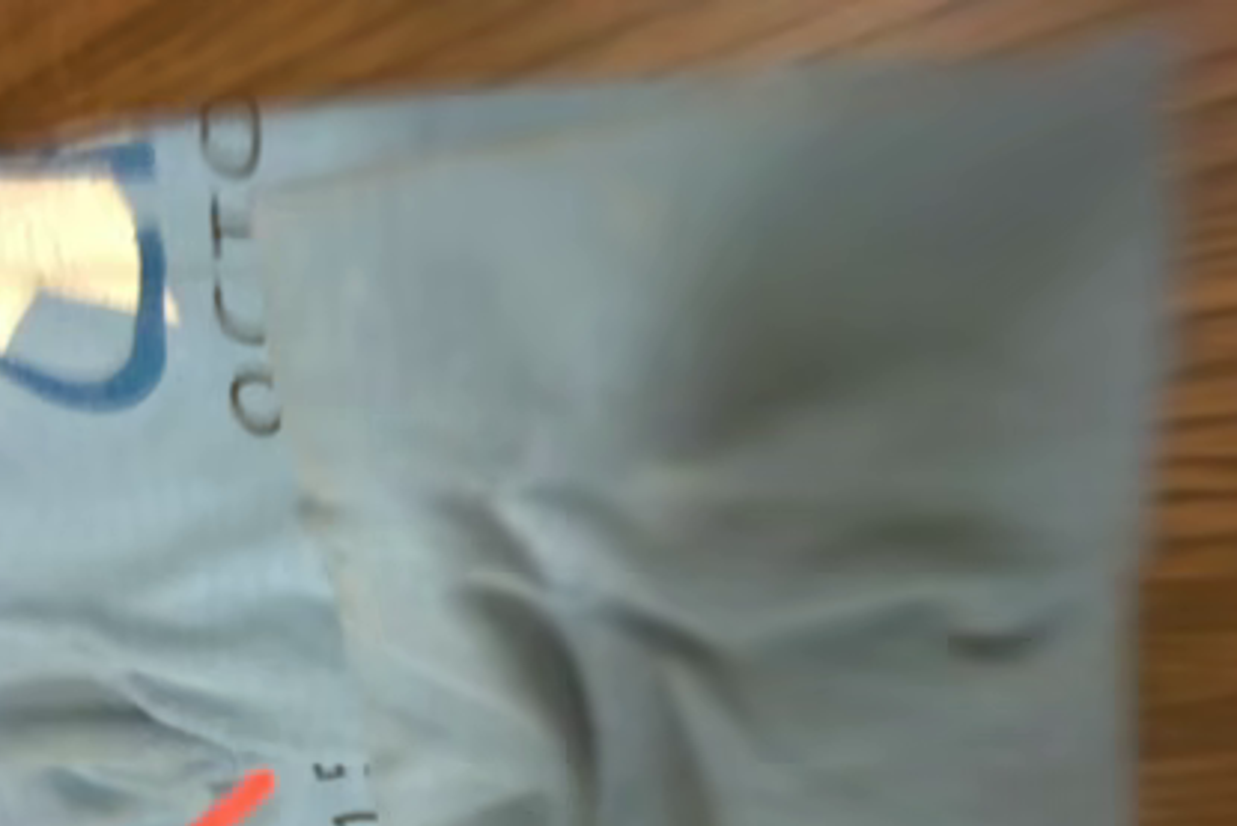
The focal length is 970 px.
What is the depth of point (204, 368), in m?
0.21
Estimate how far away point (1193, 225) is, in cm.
15.7
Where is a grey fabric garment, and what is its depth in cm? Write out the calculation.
Pixel: (722, 353)
Endpoints: (344, 620), (1136, 535)
Size in the image = sqrt((1136 - 344)**2 + (620 - 535)**2) = 797 px
Physical size ~ 16.0 cm
Depth = focal length * physical size / size in the image = 970 * 16.0 / 797 = 19.5 cm
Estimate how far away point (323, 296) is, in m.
0.20
